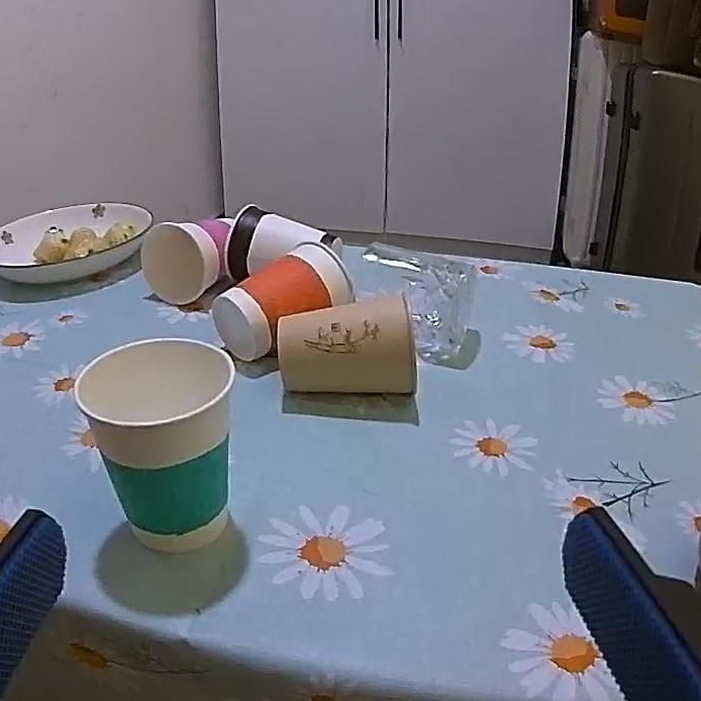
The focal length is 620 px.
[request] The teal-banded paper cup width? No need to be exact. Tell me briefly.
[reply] Around 0.06 m, I'd say.
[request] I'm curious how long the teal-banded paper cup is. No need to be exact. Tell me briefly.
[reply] My estimate is 0.11 m.
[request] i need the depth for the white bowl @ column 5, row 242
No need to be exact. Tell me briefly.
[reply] 0.67 m, roughly.
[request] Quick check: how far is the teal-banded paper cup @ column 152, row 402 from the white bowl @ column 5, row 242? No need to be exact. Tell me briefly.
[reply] That's roughly 0.48 m.
